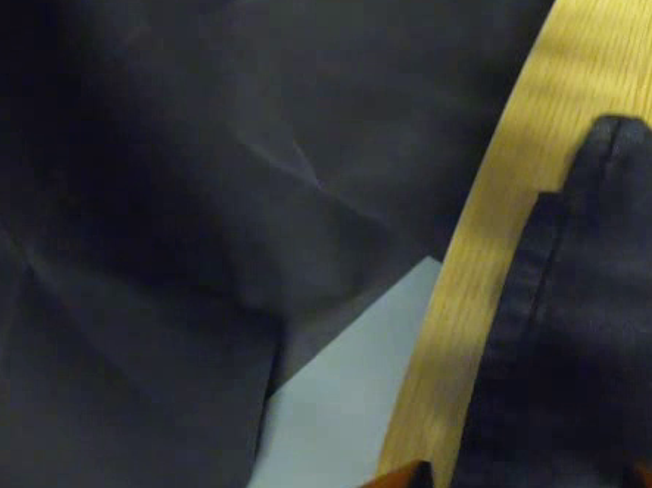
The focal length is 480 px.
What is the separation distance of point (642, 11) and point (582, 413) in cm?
25.8

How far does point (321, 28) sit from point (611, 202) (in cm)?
36.3

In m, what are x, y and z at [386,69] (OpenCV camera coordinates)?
(0.050, -0.211, 0.477)

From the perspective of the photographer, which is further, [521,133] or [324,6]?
[324,6]

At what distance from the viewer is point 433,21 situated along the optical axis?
42.4cm

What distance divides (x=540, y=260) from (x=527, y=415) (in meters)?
0.07

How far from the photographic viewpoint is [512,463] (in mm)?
143

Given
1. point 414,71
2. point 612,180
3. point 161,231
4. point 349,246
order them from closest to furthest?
point 612,180, point 414,71, point 161,231, point 349,246

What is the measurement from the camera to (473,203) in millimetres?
195

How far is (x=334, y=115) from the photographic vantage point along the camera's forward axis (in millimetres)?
533

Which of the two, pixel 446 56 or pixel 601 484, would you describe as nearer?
pixel 601 484

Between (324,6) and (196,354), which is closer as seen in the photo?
(324,6)

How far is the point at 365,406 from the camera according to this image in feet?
3.17

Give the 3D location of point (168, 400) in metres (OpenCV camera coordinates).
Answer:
(-0.249, 0.238, 0.631)

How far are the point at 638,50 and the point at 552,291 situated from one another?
0.17 metres

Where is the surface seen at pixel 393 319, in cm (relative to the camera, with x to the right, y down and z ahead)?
(14.5, 18.7, 101.0)

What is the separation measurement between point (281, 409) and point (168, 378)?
0.46 m

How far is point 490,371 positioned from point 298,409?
933 millimetres

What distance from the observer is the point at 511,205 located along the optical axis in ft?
0.62

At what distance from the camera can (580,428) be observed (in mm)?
138

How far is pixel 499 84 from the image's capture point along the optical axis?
0.50m

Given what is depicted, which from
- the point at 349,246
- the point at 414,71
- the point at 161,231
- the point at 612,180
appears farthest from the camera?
the point at 349,246

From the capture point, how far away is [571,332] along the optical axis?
0.15m
